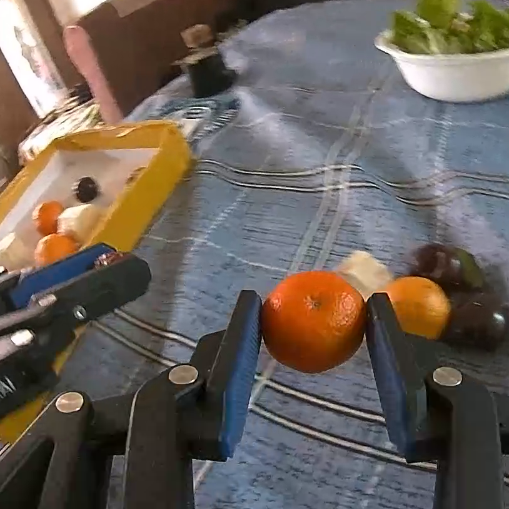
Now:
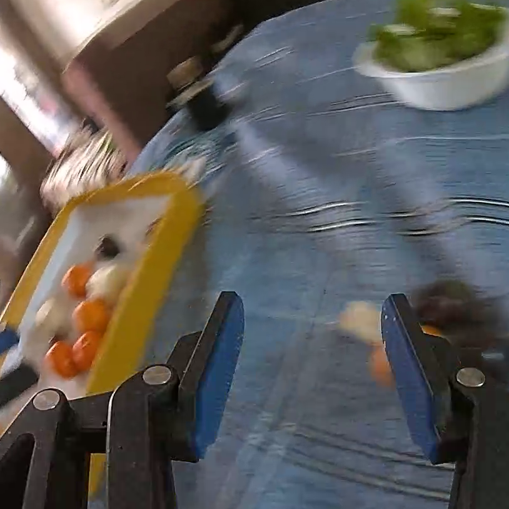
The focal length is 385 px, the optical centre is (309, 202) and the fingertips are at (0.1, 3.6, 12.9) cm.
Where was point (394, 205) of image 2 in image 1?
[393, 175]
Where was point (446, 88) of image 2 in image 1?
[458, 76]
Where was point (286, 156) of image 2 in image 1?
[287, 123]
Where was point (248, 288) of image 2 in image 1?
[233, 238]
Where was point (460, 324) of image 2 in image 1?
[460, 289]
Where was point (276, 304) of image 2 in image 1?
[262, 255]
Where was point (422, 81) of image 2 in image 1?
[435, 65]
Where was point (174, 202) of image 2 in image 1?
[163, 154]
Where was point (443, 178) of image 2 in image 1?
[445, 155]
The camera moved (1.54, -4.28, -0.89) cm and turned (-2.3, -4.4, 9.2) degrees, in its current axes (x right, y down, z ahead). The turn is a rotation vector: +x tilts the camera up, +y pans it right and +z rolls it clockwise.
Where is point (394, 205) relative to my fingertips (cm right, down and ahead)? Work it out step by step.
In image 1: (393, 175)
Lens distortion: small
Without the rotation = (393, 175) rotated by (2.3, 4.4, -9.2) degrees = (418, 143)
Shift in y = 143 - 205 = -62 px
Pixels from centre = 143 - 202 = -59 px
Depth = (focal length * move down - pixels from centre * move ahead) / shift = (385 * (-4.28) - (-59) * (-0.89)) / (-62) = (-1647.8 - 52.51) / (-62) = -1700.31 / (-62) = 27.4 cm
Right of the camera = (x - centre x) * depth / focal length = (394 - 309) * 27.4 / 385 = 6.0 cm
Down from the camera = (y - centre y) * depth / focal length = (205 - 202) * 27.4 / 385 = 0.2 cm
From the fingertips = (right, down, depth) - fingertips = (6.0, 0.2, 27.4) - (0.1, 3.6, 12.9) = (5.9, -3.4, 14.5) cm
Between the fingers? no
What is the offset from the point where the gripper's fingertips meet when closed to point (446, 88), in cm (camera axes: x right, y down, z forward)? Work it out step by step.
In image 1: (458, 76)
Lens distortion: too large to triangulate
Estimated depth ~ 27.7 cm
Right of the camera ~ 10.7 cm
Down from the camera ~ -8.9 cm
From the fingertips = (right, down, depth) - fingertips = (10.7, -8.9, 27.7) - (0.1, 3.6, 12.9) = (10.6, -12.5, 14.8) cm
Between the fingers? no
